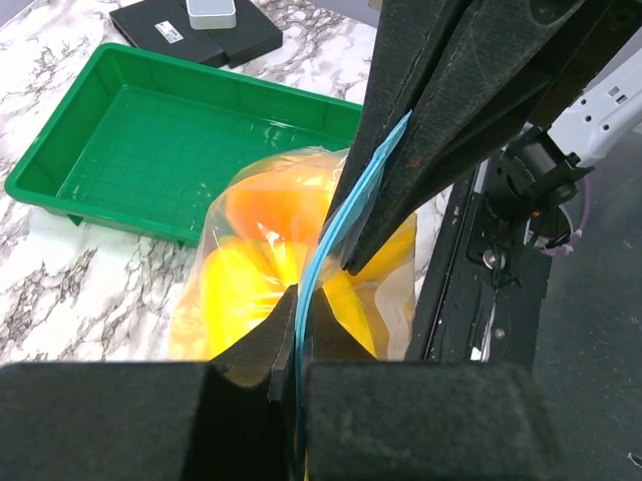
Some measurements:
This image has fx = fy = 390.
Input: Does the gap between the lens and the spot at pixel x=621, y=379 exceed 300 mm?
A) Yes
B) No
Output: A
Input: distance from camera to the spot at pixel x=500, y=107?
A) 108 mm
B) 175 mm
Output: A
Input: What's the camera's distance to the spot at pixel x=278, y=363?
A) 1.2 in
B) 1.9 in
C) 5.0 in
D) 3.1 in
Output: D
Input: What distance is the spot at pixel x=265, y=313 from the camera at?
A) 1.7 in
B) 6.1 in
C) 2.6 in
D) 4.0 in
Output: B
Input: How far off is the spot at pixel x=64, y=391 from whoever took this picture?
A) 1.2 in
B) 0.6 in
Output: A
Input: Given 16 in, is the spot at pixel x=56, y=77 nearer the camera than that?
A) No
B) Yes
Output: A
